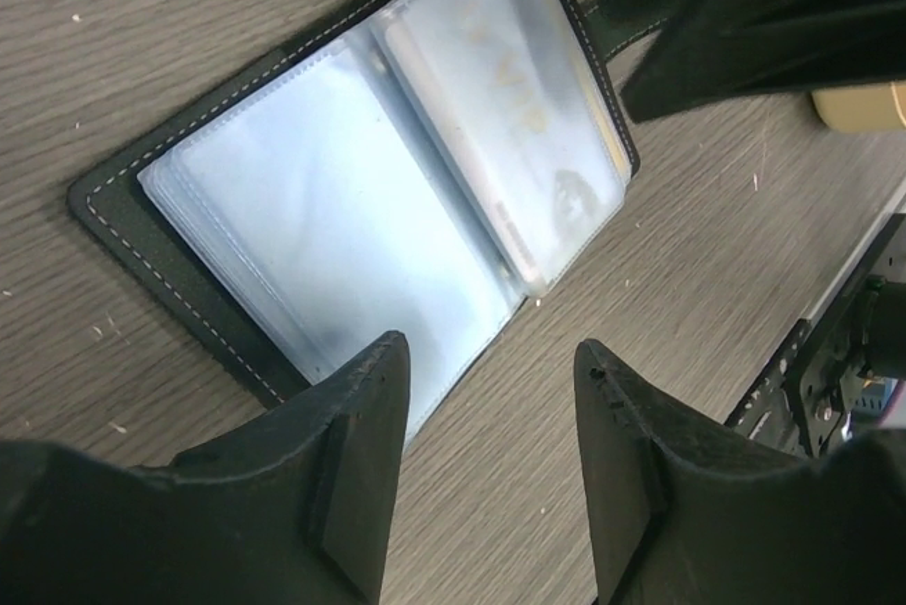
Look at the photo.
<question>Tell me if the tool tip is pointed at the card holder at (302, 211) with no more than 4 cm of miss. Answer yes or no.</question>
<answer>No</answer>
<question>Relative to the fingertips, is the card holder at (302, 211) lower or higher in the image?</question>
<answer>Higher</answer>
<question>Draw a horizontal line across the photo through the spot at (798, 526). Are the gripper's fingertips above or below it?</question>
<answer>Above</answer>
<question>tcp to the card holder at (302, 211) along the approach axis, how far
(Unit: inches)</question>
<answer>0.8</answer>
